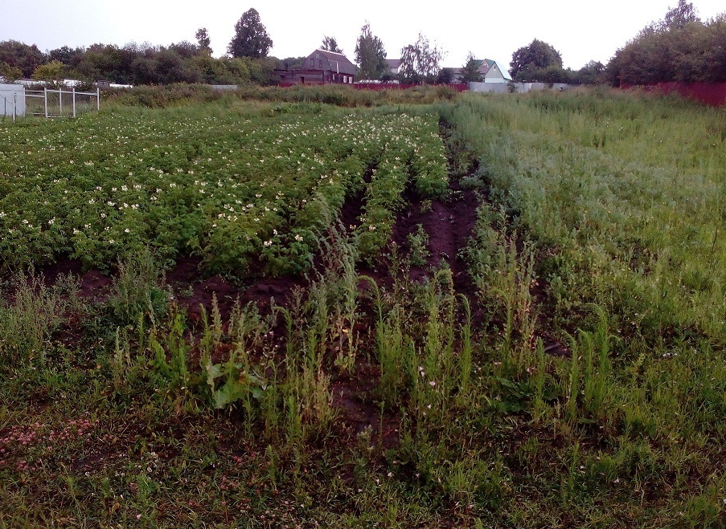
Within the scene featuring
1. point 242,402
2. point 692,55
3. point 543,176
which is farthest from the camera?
point 692,55

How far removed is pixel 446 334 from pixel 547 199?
4.25 metres

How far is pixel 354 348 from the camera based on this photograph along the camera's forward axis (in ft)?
15.6

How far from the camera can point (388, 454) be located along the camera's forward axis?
3.66 meters

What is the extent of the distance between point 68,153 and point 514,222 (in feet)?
32.0

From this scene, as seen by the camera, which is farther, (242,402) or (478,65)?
(478,65)

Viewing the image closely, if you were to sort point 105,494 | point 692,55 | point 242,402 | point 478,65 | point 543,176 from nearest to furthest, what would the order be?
point 105,494 < point 242,402 < point 543,176 < point 692,55 < point 478,65

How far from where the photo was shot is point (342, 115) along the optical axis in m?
24.2

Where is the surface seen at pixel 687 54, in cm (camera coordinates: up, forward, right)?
(823, 2220, 1273)

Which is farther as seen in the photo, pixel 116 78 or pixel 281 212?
pixel 116 78

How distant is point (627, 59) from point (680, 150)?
64.1ft

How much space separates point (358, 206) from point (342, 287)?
4.44m

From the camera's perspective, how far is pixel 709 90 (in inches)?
819

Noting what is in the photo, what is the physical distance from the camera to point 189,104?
3093cm

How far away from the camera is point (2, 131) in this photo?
18.8 meters

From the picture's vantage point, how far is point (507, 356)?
4.51 metres

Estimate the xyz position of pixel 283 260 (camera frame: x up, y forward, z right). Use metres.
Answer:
(0.04, 6.14, -0.85)

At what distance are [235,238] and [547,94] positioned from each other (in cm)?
2078

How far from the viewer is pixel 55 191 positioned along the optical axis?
866 centimetres

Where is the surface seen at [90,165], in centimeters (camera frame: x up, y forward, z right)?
(180, 1040, -495)

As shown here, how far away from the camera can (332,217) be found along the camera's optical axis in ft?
24.6

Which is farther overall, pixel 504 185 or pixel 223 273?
pixel 504 185

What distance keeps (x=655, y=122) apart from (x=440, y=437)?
16189mm
